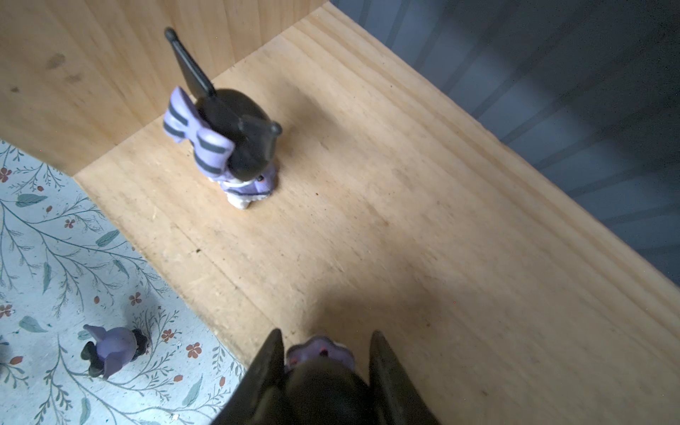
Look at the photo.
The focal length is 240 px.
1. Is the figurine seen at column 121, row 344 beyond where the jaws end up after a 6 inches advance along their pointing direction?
no
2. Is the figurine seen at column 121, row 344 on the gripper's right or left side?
left
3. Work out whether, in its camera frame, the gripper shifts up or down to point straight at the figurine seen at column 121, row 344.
down
